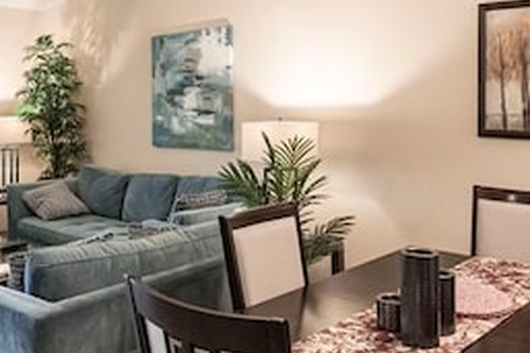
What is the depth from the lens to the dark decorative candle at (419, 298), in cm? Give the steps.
Edges: (419, 248), (419, 348)
Physical size across the view ~ 27.9 cm
Apparent size = 348 - 248 = 100 px
Focal length ~ 590 px
Distance from the camera = focal length * physical size / apparent size = 590 * 27.9 / 100 = 164.6 cm
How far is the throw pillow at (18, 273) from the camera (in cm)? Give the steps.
Edges: (18, 249), (15, 290)
Physical size across the view ~ 18.0 cm
Apparent size = sqrt((18 - 15)**2 + (290 - 249)**2) = 41 px
Distance from the camera = focal length * physical size / apparent size = 590 * 18.0 / 41 = 259.0 cm
